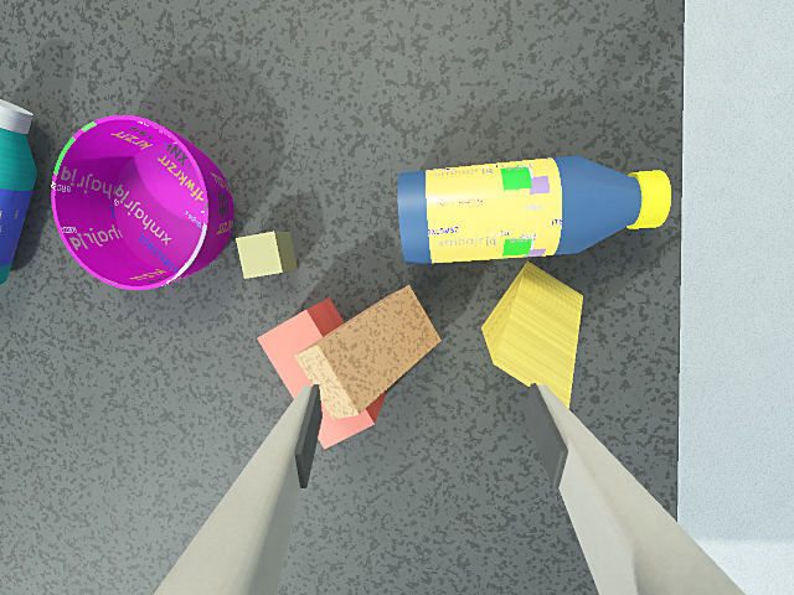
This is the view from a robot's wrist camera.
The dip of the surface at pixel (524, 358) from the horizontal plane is 56°.
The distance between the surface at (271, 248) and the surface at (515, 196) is 14.7 cm.
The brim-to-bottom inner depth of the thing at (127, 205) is 3.8 cm.
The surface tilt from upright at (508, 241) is 51°.
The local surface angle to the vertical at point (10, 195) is 5°.
